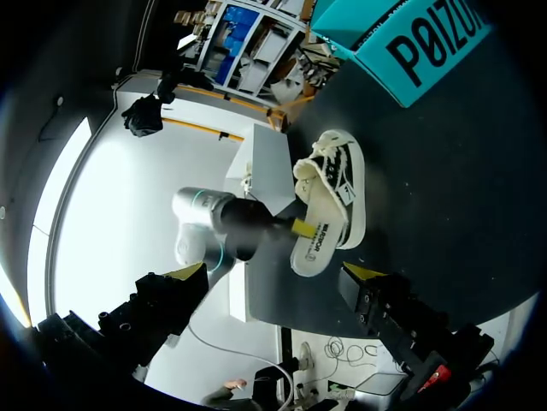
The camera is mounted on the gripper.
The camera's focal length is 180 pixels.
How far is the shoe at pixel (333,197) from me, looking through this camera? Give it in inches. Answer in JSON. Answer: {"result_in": 11.1}
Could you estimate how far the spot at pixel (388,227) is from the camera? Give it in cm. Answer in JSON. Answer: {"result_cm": 25.4}
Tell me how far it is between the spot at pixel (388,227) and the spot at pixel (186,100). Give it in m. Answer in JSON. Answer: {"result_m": 2.385}
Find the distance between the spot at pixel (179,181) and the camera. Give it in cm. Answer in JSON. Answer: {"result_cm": 165.4}
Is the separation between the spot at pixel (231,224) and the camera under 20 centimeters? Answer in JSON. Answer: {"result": false}
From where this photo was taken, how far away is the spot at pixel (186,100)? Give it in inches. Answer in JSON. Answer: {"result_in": 70.1}
